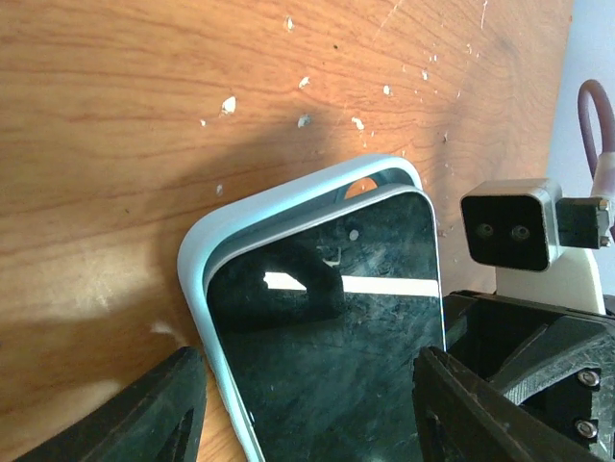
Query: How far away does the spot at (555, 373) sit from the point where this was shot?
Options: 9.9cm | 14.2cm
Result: 14.2cm
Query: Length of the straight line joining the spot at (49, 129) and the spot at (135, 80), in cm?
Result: 1.9cm.
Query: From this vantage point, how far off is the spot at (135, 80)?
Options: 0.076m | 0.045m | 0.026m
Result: 0.076m
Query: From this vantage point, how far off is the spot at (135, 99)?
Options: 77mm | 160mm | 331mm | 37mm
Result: 77mm
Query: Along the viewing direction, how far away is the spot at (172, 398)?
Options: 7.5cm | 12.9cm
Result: 7.5cm
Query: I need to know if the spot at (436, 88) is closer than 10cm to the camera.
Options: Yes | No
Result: No
